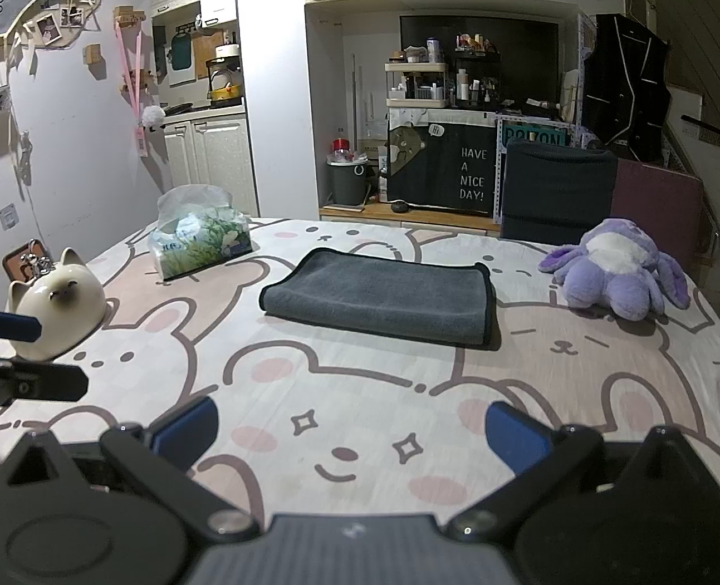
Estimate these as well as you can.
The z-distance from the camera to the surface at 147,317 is 22.1 in.
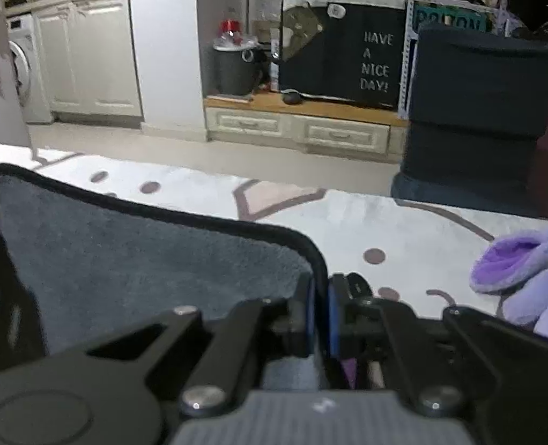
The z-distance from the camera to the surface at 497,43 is 30.0 in.
